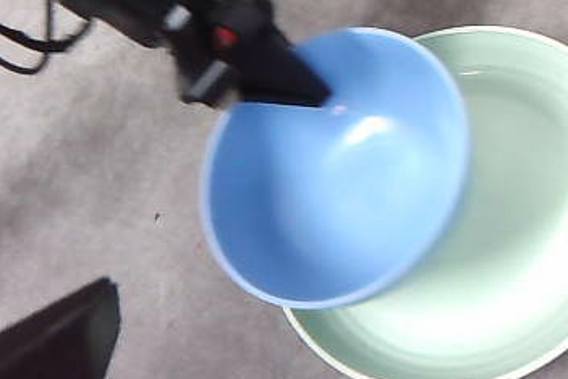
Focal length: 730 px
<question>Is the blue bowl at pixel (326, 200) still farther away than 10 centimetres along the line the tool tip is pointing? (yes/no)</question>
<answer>yes</answer>
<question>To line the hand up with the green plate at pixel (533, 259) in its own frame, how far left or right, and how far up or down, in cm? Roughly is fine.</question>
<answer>7 centimetres right and 12 centimetres down</answer>
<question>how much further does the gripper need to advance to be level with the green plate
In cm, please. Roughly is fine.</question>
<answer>~20 centimetres</answer>
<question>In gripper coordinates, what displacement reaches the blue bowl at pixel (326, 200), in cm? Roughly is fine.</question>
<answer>3 centimetres left, 11 centimetres down and 24 centimetres forward</answer>
